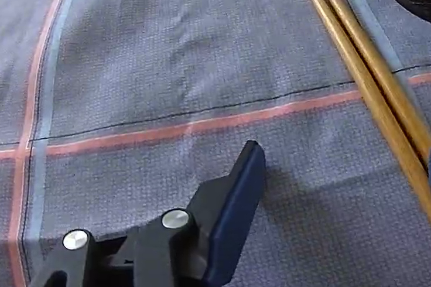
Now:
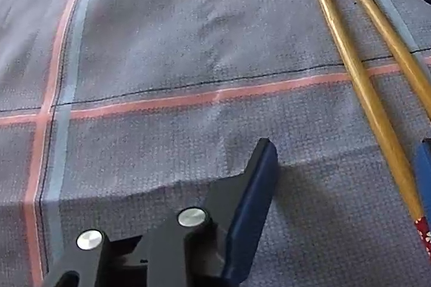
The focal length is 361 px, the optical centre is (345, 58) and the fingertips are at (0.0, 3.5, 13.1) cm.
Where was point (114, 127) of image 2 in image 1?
[88, 163]
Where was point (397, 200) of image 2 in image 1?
[377, 236]
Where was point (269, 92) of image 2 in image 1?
[241, 123]
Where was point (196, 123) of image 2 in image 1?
[168, 158]
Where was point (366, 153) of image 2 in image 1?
[344, 186]
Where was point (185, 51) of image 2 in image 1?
[156, 79]
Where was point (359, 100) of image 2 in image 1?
[337, 128]
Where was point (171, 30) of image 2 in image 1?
[142, 56]
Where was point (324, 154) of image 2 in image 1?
[300, 188]
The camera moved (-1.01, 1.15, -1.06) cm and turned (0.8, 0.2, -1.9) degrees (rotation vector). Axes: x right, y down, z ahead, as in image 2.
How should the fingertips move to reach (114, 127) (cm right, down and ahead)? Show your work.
In image 1: (88, 163)
Lens distortion: too large to triangulate
Depth by eye ~ 11.9 cm
Right of the camera ~ -9.1 cm
Down from the camera ~ 2.7 cm
Offset = (right, down, depth) - fingertips = (-9.1, 2.7, 11.9) - (0.0, 3.5, 13.1) = (-9.1, -0.8, -1.2) cm
Would closing now pinch that exact spot? no
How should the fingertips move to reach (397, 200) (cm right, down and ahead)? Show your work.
In image 1: (377, 236)
Lens distortion: too large to triangulate
Depth by eye ~ 12.0 cm
Right of the camera ~ 1.8 cm
Down from the camera ~ 5.0 cm
Offset = (right, down, depth) - fingertips = (1.8, 5.0, 12.0) - (0.0, 3.5, 13.1) = (1.8, 1.5, -1.1) cm
Would closing now pinch that exact spot? maybe
